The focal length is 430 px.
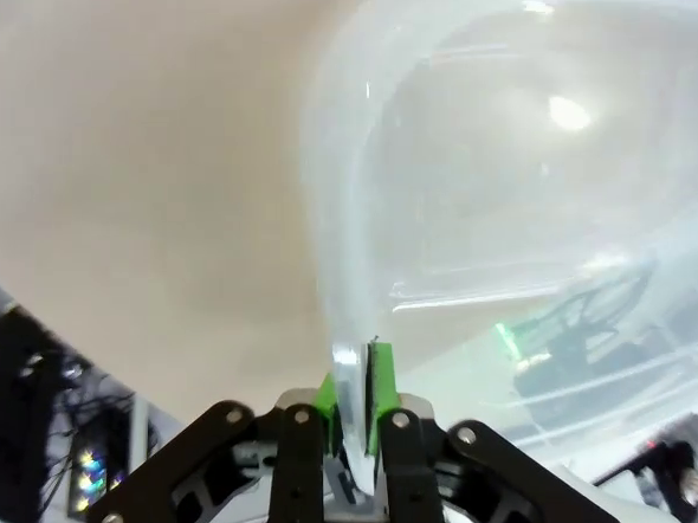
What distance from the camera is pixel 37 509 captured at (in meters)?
0.752

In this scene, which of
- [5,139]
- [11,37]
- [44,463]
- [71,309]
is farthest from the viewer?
[44,463]

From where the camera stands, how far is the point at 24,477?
30.68 inches

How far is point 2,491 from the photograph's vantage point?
0.678m

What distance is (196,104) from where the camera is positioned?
14.6 centimetres

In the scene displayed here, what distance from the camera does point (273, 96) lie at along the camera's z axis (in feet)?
0.498

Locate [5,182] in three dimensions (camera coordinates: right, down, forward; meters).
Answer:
(-0.146, -0.034, 0.139)

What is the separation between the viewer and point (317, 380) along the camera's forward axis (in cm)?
26.8

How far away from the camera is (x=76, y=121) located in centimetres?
13.5

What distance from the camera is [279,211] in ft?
0.604

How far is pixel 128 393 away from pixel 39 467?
24.56 inches

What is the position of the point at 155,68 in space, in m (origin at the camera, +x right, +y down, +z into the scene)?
(-0.069, -0.070, 0.133)

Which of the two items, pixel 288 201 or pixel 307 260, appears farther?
pixel 307 260

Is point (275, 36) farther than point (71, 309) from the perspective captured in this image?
No

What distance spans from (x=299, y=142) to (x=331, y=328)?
0.360 feet

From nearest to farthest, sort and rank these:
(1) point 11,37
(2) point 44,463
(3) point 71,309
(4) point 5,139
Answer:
1. (1) point 11,37
2. (4) point 5,139
3. (3) point 71,309
4. (2) point 44,463

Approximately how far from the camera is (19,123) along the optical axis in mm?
127

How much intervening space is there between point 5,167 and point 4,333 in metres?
1.304

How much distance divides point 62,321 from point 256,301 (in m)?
0.108

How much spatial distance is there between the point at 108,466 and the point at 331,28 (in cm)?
186.6

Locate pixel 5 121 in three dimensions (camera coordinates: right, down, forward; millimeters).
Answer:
(-135, -56, 124)

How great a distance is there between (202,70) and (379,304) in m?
0.149

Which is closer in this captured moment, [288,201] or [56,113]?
[56,113]
